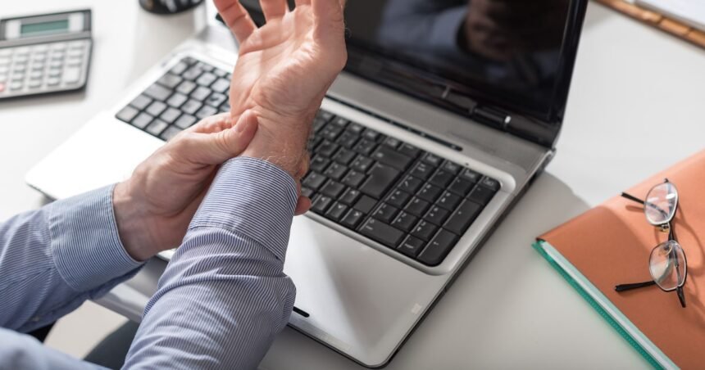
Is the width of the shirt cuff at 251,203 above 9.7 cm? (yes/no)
No
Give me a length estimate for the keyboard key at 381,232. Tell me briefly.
Around 3.8 cm, longest side.
